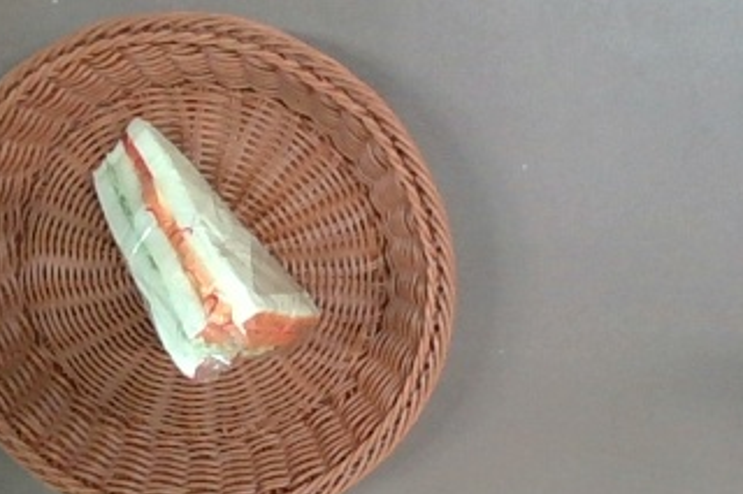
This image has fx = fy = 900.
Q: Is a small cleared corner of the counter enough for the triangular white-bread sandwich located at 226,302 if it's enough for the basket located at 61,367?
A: Yes.
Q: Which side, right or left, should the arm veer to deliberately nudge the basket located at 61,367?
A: Left.
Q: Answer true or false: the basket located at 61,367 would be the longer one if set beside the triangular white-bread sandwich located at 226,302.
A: True.
